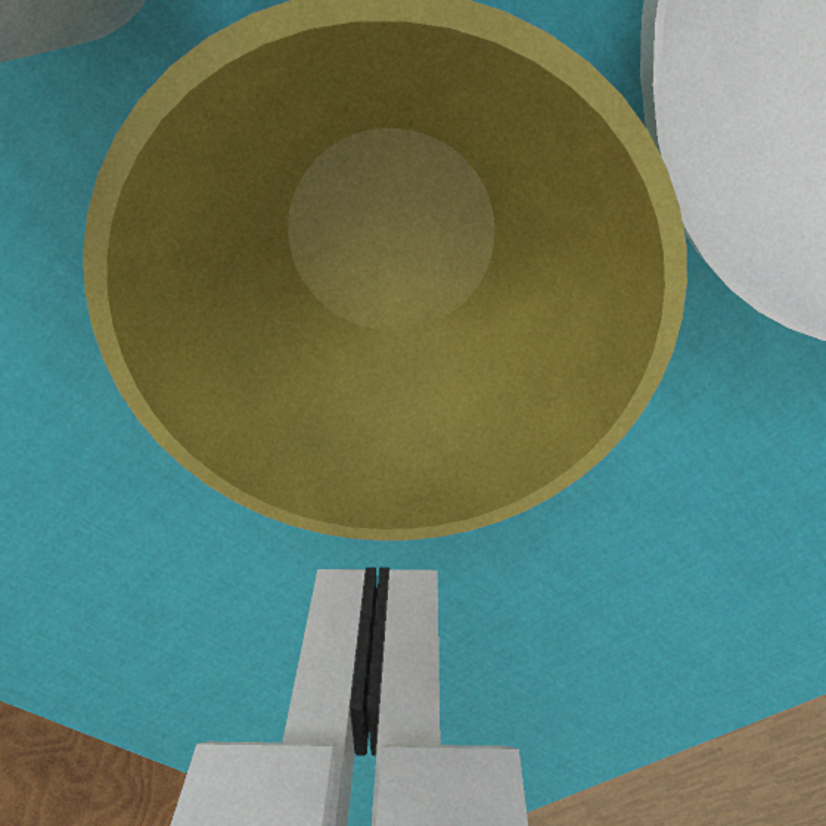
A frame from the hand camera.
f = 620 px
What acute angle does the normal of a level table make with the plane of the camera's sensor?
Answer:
Around 54°.
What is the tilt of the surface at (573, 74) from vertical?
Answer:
Around 89°.
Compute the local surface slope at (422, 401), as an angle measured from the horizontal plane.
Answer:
Around 61°.
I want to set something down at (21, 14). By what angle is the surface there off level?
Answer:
Around 90°.
